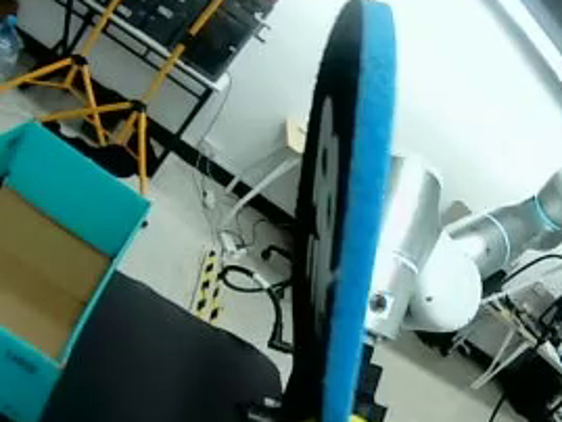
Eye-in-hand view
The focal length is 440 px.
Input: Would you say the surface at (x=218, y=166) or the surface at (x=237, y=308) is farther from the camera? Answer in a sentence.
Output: I'd go with the surface at (x=218, y=166).
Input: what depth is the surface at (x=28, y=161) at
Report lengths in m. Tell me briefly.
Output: Estimated at 0.71 m.
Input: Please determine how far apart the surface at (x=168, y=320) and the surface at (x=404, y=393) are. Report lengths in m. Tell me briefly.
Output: Somewhere around 2.62 m.
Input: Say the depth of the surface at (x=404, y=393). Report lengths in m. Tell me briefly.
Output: Maybe 2.89 m.
